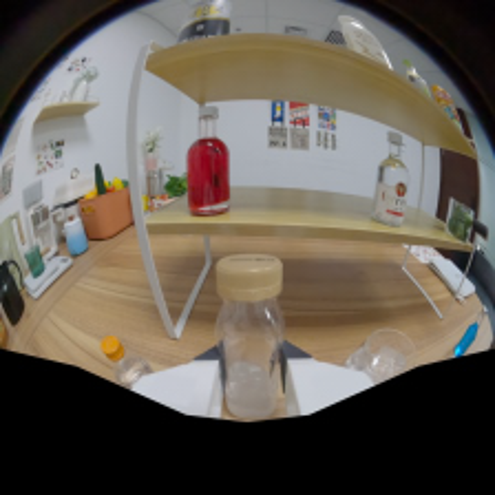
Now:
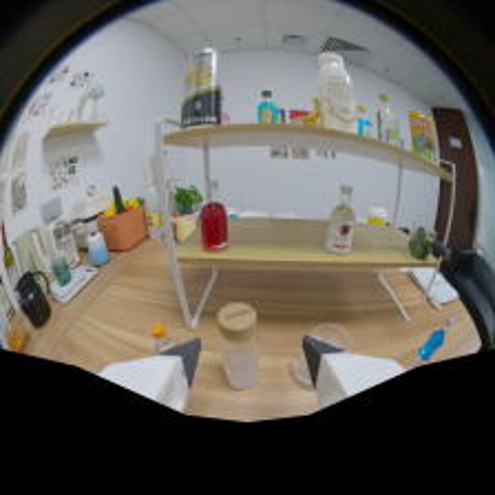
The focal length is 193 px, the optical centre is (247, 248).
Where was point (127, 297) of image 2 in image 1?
[98, 291]
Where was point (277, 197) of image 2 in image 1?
hidden
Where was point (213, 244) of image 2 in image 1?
[207, 203]
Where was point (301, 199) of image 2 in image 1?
hidden
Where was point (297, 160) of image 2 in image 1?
[296, 151]
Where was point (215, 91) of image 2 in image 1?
[223, 20]
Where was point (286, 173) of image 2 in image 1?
[284, 164]
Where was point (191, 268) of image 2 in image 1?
[178, 257]
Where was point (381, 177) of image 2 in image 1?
hidden
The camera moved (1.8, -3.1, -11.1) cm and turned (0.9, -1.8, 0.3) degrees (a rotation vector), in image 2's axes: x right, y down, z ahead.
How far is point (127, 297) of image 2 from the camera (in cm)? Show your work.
In image 1: (98, 291)
Lens distortion: too large to triangulate
Estimated depth ≈ 40.9 cm
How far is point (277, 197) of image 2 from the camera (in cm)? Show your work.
In image 1: hidden, so can't triangulate
Estimated depth ≈ 202.2 cm
